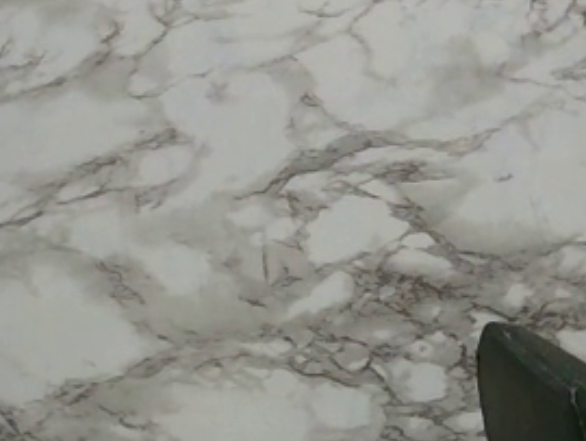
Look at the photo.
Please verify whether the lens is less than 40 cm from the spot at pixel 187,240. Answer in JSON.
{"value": false}
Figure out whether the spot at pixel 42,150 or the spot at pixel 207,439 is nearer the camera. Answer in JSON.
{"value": "spot at pixel 207,439"}
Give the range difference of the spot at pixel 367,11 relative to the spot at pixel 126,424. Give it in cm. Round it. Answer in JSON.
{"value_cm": 11}
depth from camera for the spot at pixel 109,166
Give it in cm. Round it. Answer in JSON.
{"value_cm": 53}
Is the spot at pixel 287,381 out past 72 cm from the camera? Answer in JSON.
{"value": false}
